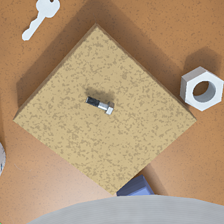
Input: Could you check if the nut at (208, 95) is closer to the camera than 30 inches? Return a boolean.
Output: True
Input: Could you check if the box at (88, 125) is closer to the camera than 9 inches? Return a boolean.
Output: False
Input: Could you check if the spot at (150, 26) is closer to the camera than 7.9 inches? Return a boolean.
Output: False
